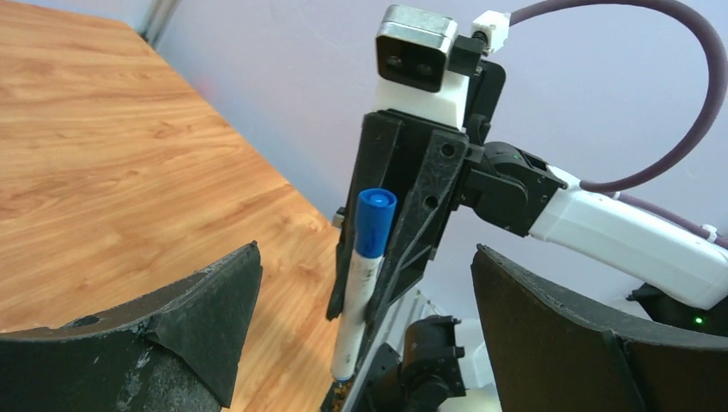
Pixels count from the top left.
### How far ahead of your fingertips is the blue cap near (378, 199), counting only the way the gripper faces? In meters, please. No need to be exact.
0.03 meters

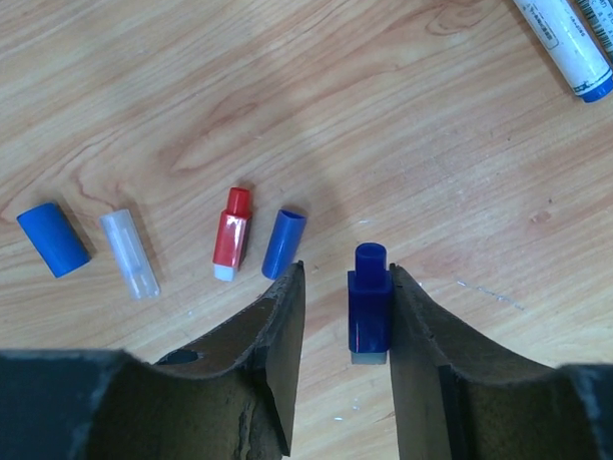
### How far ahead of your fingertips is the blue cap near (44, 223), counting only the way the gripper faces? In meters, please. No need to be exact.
0.03 meters

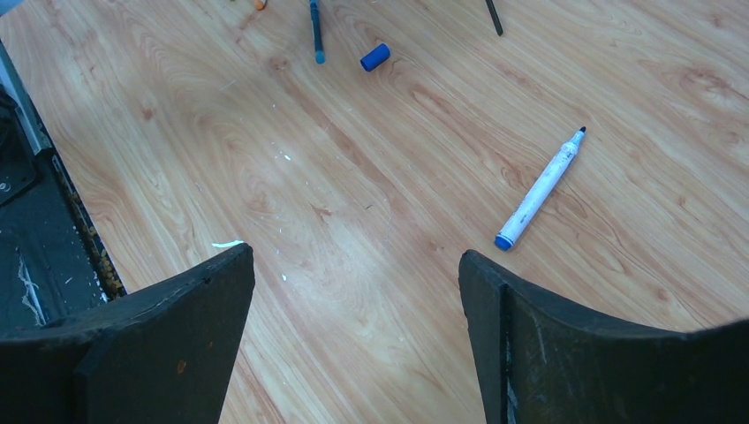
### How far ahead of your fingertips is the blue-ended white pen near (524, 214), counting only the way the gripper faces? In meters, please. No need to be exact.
0.12 meters

